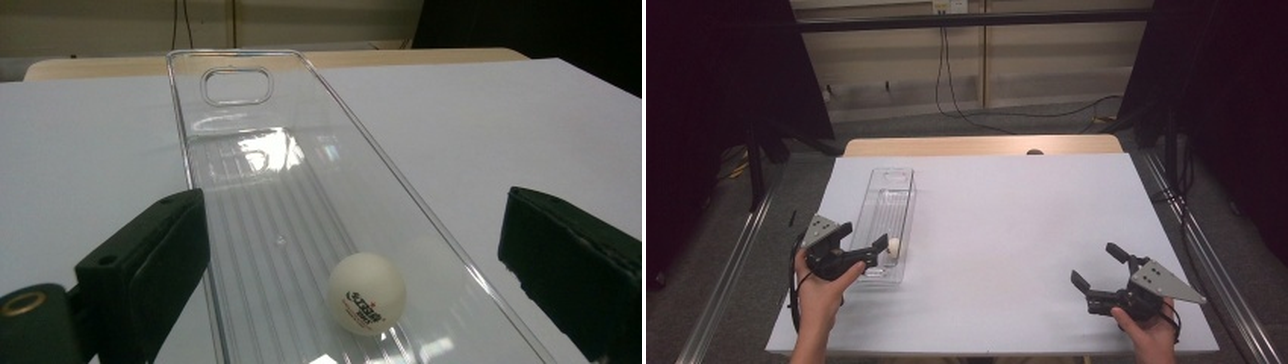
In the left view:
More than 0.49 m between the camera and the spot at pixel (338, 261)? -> No
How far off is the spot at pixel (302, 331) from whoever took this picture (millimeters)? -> 177 mm
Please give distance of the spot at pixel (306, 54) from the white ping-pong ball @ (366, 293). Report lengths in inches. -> 16.8 in
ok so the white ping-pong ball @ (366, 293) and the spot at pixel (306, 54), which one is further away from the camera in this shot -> The spot at pixel (306, 54)
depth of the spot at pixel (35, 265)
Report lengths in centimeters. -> 18.3 cm
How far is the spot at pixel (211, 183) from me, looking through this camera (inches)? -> 9.7 in
